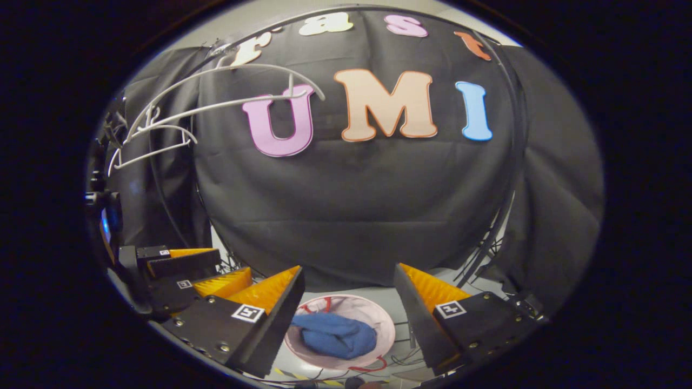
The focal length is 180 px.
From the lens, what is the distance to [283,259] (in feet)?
2.541

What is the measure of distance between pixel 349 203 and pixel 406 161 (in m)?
0.278

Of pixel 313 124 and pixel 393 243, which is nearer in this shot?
pixel 313 124

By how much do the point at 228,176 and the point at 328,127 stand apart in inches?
18.84

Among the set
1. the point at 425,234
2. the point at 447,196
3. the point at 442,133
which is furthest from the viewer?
the point at 425,234

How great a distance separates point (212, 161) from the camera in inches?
22.44

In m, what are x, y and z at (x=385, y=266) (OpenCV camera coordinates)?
(0.201, 0.402, 0.822)

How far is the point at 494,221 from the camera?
0.775 m

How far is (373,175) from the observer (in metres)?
0.602

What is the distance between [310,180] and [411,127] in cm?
42.2

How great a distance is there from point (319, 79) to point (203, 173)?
679 millimetres

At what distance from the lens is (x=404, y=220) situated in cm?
68.7

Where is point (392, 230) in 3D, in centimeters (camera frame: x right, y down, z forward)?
(19.3, 15.2, 70.3)

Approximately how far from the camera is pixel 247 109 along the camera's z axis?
0.503 meters

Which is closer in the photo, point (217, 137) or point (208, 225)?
point (217, 137)

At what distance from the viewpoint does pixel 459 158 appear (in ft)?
1.819

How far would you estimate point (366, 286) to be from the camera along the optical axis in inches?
39.31

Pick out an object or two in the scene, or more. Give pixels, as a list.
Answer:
- hamper (373, 319)
